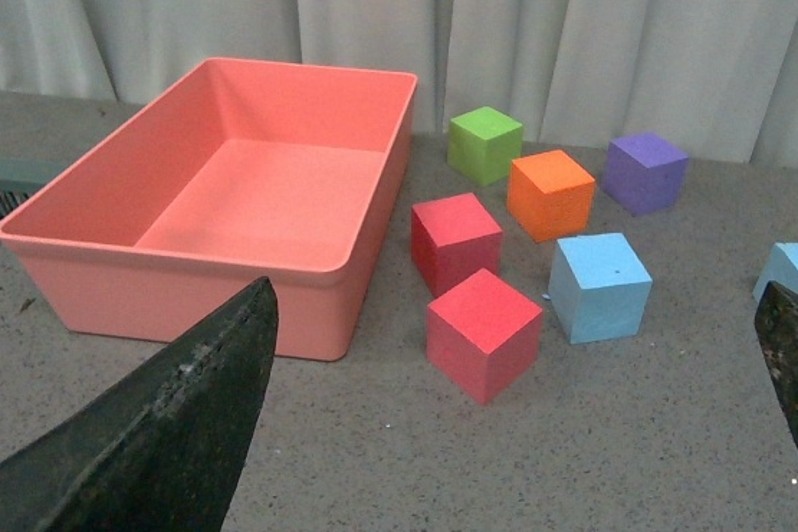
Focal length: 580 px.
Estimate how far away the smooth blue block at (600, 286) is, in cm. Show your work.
Physical size ≈ 8.4 cm
Edge pixels: (595, 234), (606, 339)
Size in the image = √((606 − 595)² + (339 − 234)²) = 106 px
Distance = focal length × physical size / size in the image = 580 × 8.4 / 106 = 46.0 cm
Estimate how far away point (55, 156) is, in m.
0.660
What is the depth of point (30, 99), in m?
0.772
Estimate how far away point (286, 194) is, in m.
0.602
